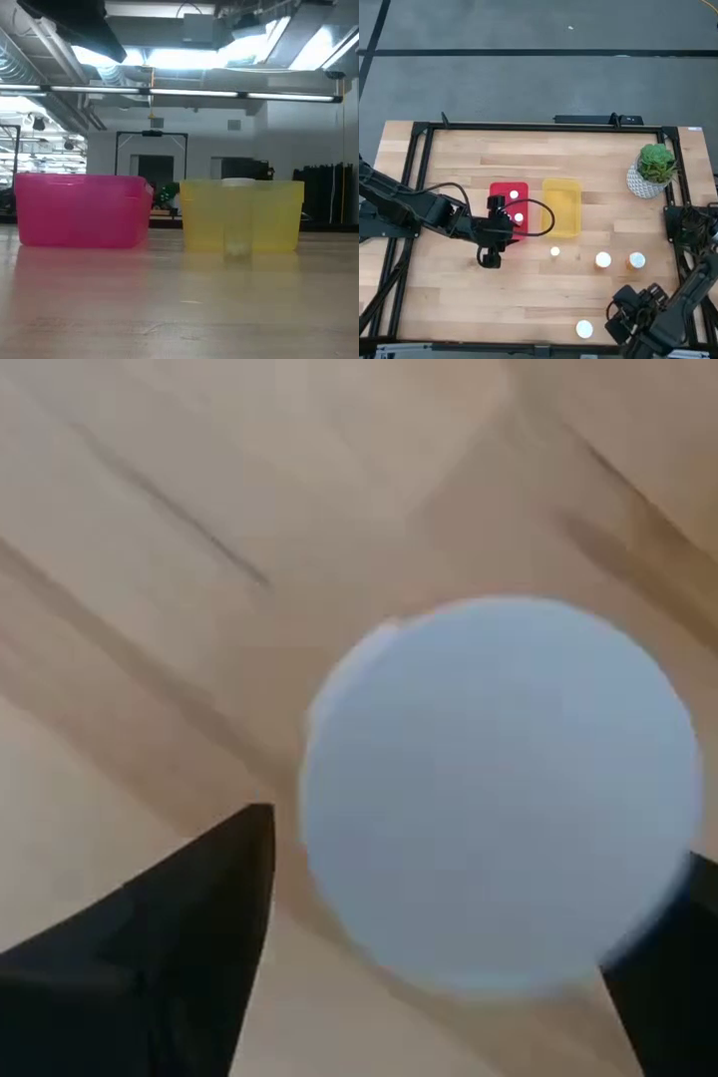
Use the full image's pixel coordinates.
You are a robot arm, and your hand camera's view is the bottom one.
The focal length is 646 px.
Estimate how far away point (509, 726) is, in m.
0.07
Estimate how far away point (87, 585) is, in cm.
12.5
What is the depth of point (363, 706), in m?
0.07
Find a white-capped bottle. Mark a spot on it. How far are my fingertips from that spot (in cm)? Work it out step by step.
Where the fingertips would meet: at (431, 830), depth ≈ 10.9 cm
White-capped bottle: at (501, 791), depth ≈ 6.8 cm
Ahead = object depth - fingertip depth = 6.8 - 10.9 = -4.1 cm
Right of the fingertips ≈ 0.3 cm
Down from the fingertips ≈ -1.1 cm
Total distance = sqrt(ahead^2 + right^2 + down^2) = sqrt((-4.1)^2 + 0.3^2 + (-1.1)^2) = 4.3 cm
